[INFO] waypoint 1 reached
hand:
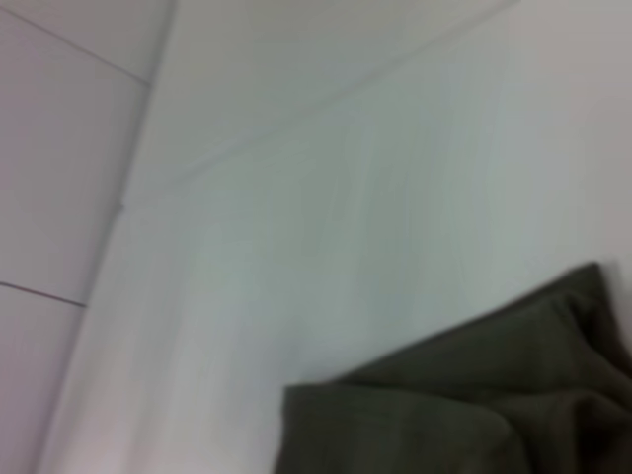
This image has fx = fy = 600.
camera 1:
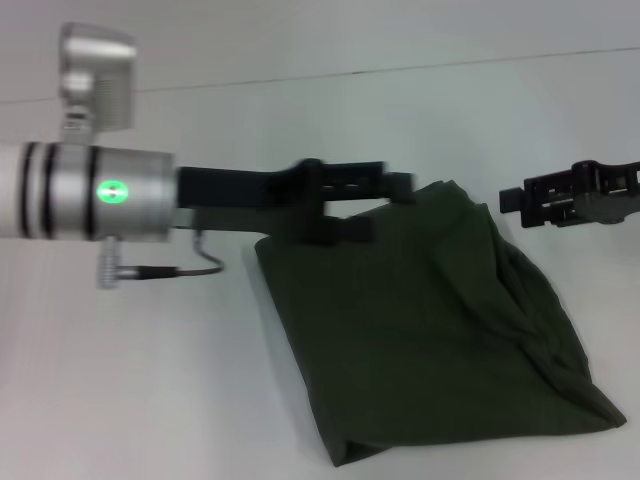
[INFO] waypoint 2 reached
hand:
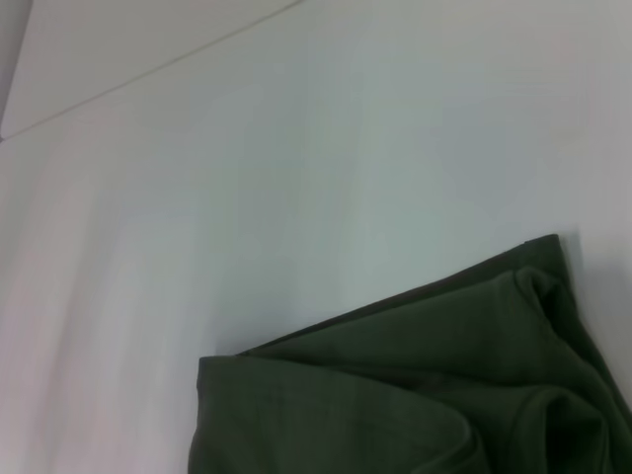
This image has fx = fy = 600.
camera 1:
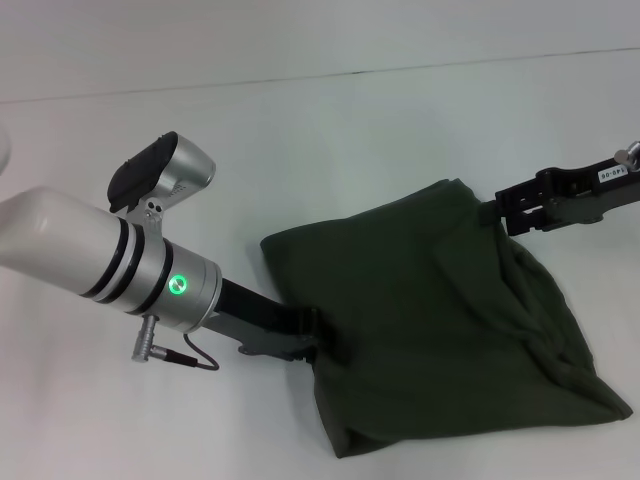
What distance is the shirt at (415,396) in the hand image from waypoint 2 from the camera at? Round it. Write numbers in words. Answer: twenty-eight centimetres
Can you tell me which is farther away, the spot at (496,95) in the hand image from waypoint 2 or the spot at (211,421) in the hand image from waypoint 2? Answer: the spot at (211,421) in the hand image from waypoint 2
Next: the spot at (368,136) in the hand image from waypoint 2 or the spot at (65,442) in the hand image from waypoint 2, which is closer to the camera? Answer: the spot at (368,136) in the hand image from waypoint 2
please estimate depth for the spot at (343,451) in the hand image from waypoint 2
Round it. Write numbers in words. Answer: thirty centimetres
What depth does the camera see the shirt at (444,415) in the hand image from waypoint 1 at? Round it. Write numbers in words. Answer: thirty-two centimetres
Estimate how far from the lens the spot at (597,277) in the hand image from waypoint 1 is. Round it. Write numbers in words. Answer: twenty-nine centimetres
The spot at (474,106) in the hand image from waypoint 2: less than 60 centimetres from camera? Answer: yes
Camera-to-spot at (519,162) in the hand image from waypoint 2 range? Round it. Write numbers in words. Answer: twenty-nine centimetres
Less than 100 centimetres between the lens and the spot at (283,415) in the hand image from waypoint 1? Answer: yes
